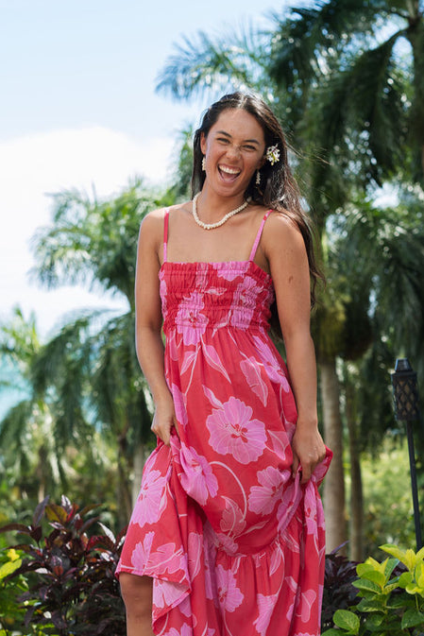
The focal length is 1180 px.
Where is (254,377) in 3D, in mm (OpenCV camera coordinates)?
(97, 136, 2700)

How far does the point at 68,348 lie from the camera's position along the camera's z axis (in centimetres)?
1757

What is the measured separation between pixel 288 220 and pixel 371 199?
1255cm

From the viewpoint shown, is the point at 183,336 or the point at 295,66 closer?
the point at 183,336

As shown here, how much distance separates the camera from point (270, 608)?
2.70 meters

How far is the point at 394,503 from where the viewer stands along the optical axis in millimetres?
20512

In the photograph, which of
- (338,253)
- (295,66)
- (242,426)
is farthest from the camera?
(338,253)

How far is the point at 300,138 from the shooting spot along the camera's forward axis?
1253 centimetres

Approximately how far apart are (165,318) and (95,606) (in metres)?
2.09

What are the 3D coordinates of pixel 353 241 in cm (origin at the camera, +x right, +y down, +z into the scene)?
(173, -93, 1457)

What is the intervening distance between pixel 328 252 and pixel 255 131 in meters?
12.3

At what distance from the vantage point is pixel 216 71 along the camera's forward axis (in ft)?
46.8

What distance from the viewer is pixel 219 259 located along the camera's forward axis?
274cm

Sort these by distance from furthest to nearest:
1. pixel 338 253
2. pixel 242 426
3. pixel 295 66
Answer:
pixel 338 253
pixel 295 66
pixel 242 426

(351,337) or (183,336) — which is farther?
(351,337)

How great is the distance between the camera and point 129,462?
59.5 feet

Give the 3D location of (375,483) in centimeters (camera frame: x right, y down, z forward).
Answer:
(294, 297, 2114)

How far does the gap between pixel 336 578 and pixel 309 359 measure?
1.45 meters

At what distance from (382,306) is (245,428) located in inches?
475

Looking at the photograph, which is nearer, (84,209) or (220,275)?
(220,275)

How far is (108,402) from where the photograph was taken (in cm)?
1629

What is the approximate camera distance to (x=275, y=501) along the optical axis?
8.84ft

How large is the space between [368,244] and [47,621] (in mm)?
10425
